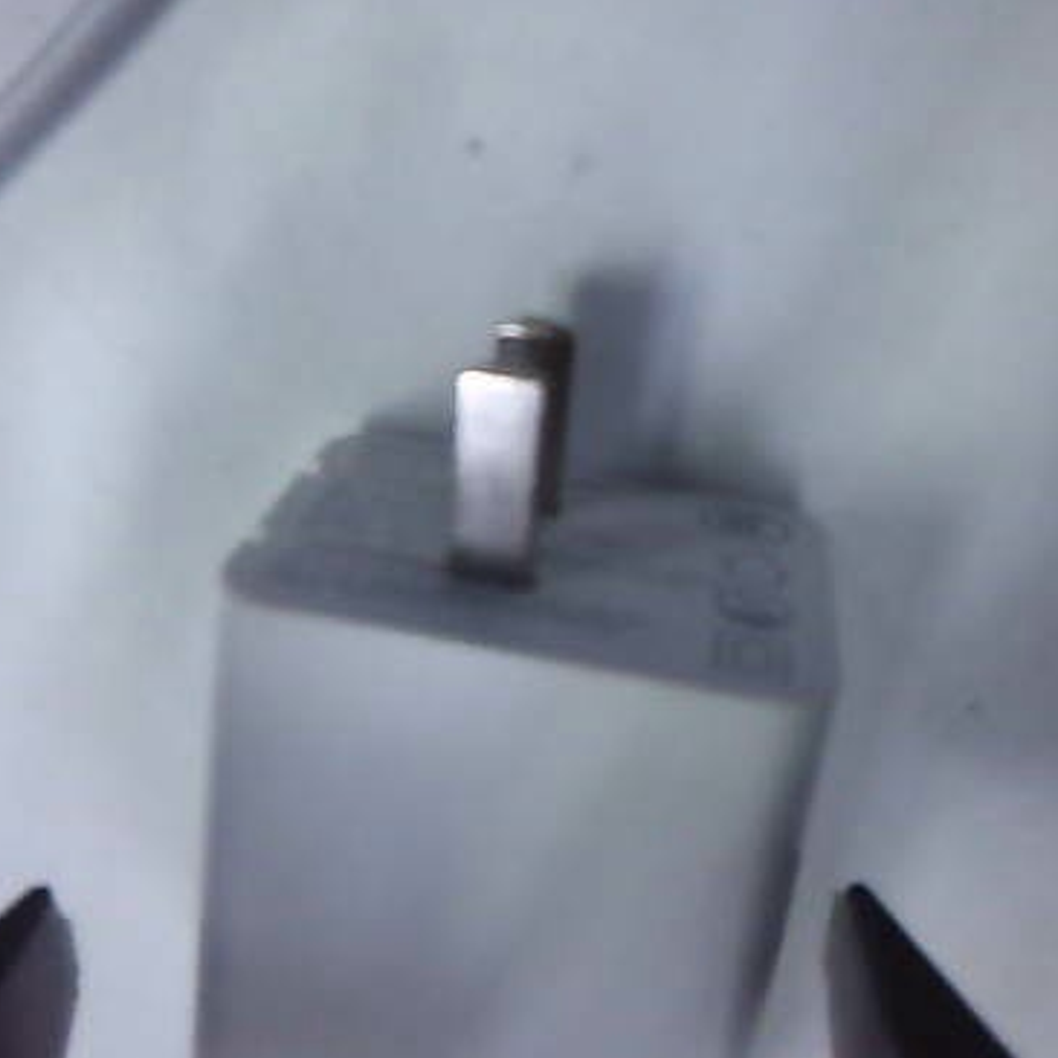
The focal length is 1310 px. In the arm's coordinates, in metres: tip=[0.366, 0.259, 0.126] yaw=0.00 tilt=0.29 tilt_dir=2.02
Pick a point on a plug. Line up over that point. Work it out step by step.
Plug: pixel (520, 702)
Where the gripper would land: (449, 894)
Offset right in the picture ≈ 0.006 m
Offset up in the picture ≈ 0.019 m
Picture right, in the arm's axes = (cos(yaw), sin(yaw)) = (cos(0.00), sin(0.00)) = (1.000, 0.000)
Picture up, in the arm's axes = (-sin(yaw), cos(yaw)) = (0.000, 1.000)
Move = offset right · picture right + offset up · picture up = 0.006 · (1.000, 0.000) + 0.019 · (0.000, 1.000) = (0.006, 0.019) m
Target = tip + move = (0.366, 0.259) + (0.006, 0.019) = (0.372, 0.278) m
Distance to move = √(0.006² + 0.019²) = 0.01992 m
Lined up before moving (within 0.02 m)? 0.01992 < 0.02, so yes
